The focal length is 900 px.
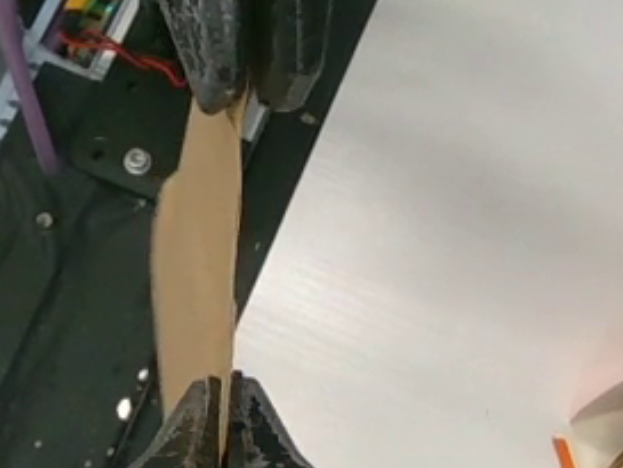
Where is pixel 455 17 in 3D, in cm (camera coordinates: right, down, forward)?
(7.5, -11.4, 48.5)

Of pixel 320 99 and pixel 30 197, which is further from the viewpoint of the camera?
pixel 320 99

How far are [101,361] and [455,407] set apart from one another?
0.17 meters

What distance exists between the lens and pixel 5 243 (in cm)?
42.5

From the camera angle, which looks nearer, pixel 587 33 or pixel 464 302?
pixel 464 302

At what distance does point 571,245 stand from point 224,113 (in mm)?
352

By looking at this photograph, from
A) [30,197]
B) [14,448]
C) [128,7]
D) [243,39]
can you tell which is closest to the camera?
[243,39]

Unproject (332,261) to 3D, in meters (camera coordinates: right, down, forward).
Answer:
(0.010, 0.014, 0.442)

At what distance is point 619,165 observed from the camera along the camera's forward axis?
46.9 centimetres

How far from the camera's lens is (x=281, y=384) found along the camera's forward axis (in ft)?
1.39

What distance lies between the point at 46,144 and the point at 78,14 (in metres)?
0.07

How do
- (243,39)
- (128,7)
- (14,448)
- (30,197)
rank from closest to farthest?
(243,39), (14,448), (30,197), (128,7)

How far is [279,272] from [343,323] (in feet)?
0.13

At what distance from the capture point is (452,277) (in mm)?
445

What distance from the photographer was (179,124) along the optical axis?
17.57 inches

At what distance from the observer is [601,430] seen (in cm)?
41.0

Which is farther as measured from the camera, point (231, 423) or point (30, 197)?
point (30, 197)

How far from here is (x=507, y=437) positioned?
1.399 feet

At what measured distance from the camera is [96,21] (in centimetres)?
45.8

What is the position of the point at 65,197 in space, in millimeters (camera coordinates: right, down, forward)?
(-121, -18, 434)

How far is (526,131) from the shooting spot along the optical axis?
0.47 meters

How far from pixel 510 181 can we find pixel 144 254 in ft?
0.61

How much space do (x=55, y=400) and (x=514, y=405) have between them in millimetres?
217
